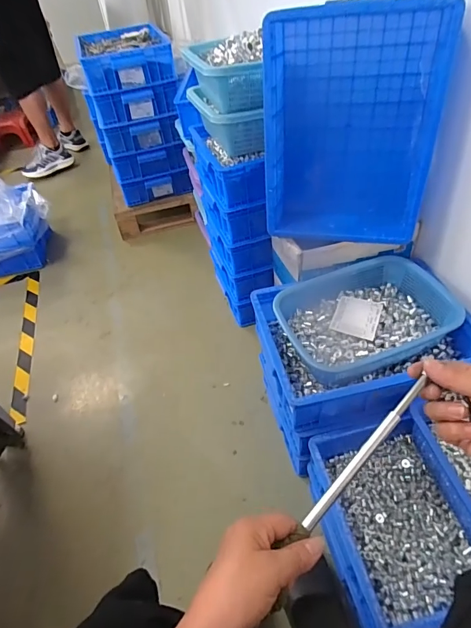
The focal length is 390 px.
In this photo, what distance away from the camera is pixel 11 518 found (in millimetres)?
896

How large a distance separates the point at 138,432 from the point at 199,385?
205mm

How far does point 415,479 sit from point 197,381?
1.952ft

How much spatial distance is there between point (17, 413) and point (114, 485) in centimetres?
37.3

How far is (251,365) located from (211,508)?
0.40 m

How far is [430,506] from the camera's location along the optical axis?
27.80 inches

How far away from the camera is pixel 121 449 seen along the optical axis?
38.96 inches

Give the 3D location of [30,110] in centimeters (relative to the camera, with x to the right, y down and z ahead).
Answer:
(-102.7, -102.1, 194.8)

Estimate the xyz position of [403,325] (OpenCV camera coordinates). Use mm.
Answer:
(350, 24, 814)

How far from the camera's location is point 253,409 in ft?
3.38

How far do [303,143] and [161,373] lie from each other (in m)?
0.72

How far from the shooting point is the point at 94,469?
96.0 cm

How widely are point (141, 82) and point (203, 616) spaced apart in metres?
1.47

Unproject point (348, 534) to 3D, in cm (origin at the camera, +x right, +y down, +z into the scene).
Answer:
(17.9, 34.9, 61.6)

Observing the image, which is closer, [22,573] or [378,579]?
[378,579]

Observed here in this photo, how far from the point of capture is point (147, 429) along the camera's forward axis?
1.02 m

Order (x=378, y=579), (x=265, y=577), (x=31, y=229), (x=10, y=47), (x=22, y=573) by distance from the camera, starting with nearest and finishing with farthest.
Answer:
(x=265, y=577) → (x=378, y=579) → (x=22, y=573) → (x=31, y=229) → (x=10, y=47)

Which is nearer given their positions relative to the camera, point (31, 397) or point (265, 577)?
point (265, 577)

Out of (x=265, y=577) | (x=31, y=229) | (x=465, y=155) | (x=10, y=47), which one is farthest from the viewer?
(x=10, y=47)

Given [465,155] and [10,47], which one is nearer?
[465,155]

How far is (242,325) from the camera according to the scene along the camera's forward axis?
48.12 inches

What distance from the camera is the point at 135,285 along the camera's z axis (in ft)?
4.64

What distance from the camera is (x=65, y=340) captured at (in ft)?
4.15
